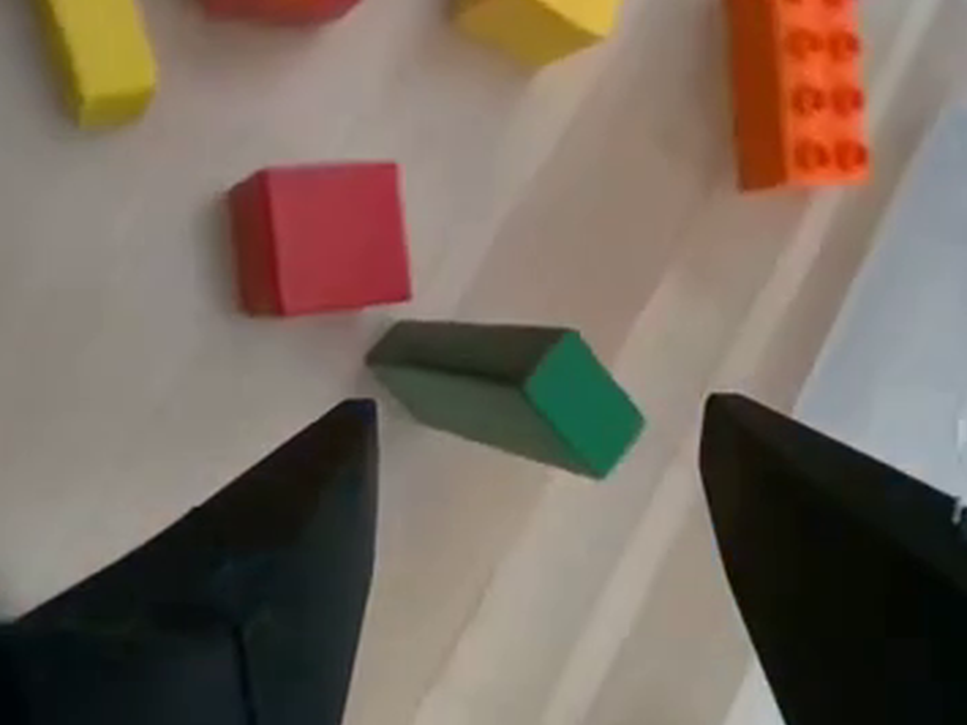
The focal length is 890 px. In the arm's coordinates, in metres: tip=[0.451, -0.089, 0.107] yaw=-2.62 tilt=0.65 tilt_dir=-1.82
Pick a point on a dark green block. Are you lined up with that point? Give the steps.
Dark green block: at (513, 399)
Going straight down, the gripper lands at: (278, 419)
Gap right in the image ~ 0.021 m
Gap up in the image ~ 0.006 m
Image right, in the arm's axes = (cos(yaw), sin(yaw)) = (cos(-2.62), sin(-2.62)) = (-0.867, -0.498)
Image up, in the arm's axes = (-sin(yaw), cos(yaw)) = (0.498, -0.867)
Move = gap right * image right + gap up * image up = 0.021 * (-0.867, -0.498) + 0.006 * (0.498, -0.867) = (-0.015, -0.016) m
New position = tip + move = (0.451, -0.089) + (-0.015, -0.016) = (0.436, -0.105) m
Distance to move = sqrt((-0.015)**2 + (-0.016)**2) = 0.022 m
Lined up (within 0.02 m)? 0.022 >= 0.02, so no
